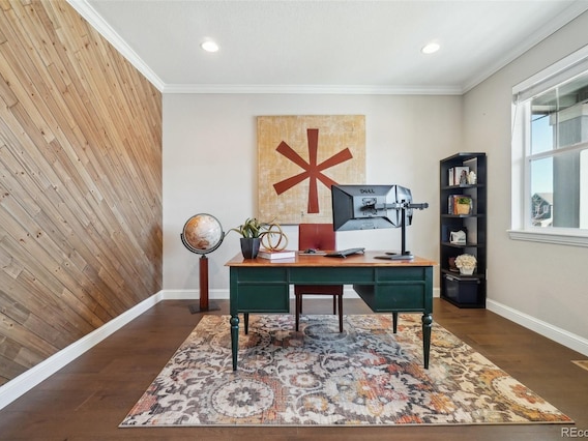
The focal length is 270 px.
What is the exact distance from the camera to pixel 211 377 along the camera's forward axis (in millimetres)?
1858

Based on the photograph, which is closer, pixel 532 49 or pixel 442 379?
pixel 442 379

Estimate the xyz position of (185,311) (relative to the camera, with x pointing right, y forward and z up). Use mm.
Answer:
(-1247, 3183, -1043)

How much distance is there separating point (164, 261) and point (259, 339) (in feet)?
6.26

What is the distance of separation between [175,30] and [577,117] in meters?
3.57

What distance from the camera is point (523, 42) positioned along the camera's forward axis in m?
2.62

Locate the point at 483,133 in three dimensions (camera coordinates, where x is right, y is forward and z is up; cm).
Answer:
(226, 324, 104)

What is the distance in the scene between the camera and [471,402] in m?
1.59

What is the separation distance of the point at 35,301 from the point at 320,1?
2938 millimetres

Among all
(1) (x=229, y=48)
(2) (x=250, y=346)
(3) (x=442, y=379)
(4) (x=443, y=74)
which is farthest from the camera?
(4) (x=443, y=74)

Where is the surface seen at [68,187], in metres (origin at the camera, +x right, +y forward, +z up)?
(-1.67, 2.06, 0.24)

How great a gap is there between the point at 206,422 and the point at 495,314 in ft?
10.2

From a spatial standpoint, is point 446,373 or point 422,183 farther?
point 422,183

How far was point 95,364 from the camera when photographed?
6.66ft

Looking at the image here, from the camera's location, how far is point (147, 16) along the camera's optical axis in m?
2.31

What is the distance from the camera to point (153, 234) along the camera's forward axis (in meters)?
3.37

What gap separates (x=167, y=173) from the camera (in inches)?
142

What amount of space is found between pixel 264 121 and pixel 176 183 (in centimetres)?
141

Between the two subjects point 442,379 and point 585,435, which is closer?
point 585,435

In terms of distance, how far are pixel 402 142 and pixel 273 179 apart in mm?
1780

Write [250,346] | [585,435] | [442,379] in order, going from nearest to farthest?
1. [585,435]
2. [442,379]
3. [250,346]

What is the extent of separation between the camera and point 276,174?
358cm

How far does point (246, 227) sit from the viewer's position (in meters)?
2.13
